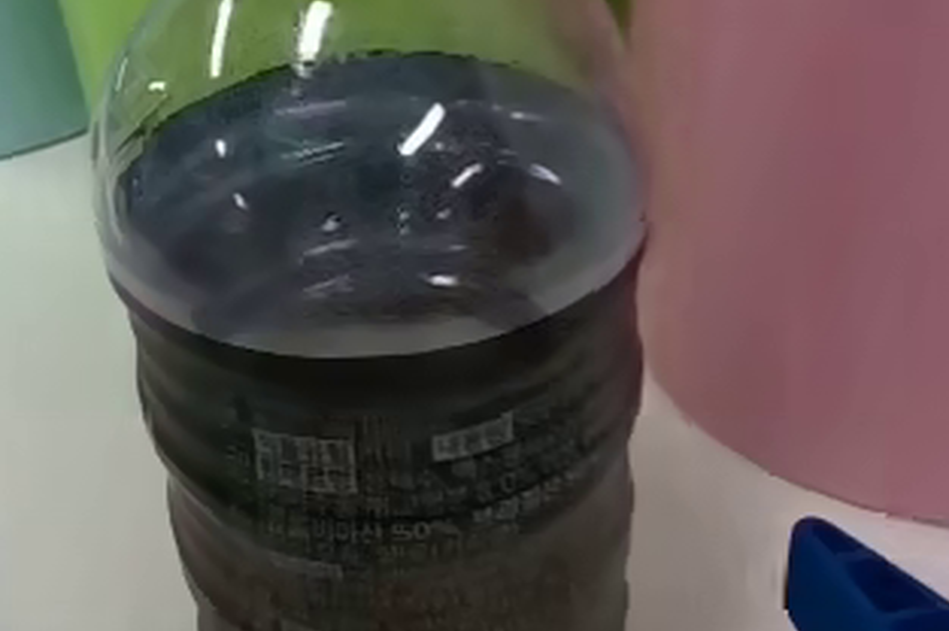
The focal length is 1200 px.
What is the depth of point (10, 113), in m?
0.392
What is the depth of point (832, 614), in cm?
12.9
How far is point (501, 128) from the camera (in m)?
0.127
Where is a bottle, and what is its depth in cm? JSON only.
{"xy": [374, 216], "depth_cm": 12.3}
